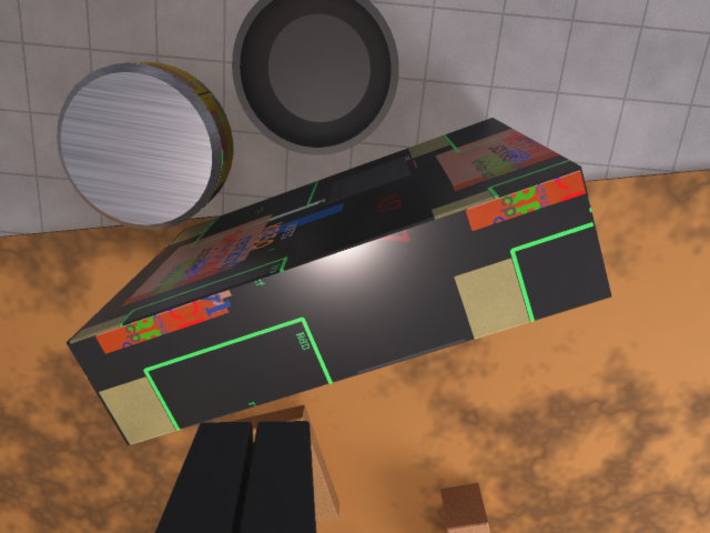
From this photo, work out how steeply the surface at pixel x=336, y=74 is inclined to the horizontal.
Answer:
roughly 0°
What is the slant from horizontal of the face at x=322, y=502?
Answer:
roughly 0°
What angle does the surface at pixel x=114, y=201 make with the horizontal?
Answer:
roughly 0°
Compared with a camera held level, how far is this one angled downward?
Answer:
roughly 70°
